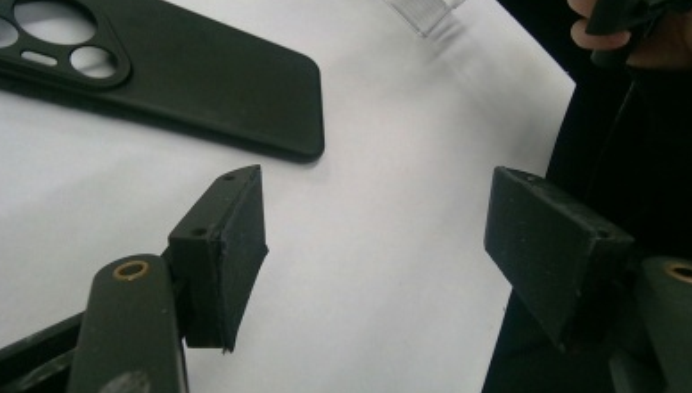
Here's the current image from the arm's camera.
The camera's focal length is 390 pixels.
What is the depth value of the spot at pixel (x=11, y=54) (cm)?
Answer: 14.6 cm.
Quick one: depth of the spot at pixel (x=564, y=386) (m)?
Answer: 0.234 m.
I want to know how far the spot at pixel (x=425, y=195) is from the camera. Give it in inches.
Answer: 10.0 in.
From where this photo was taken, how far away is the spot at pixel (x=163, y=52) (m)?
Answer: 0.185 m.
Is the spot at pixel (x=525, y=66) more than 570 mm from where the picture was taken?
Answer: No.
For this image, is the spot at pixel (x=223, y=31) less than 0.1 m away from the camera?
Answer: No.
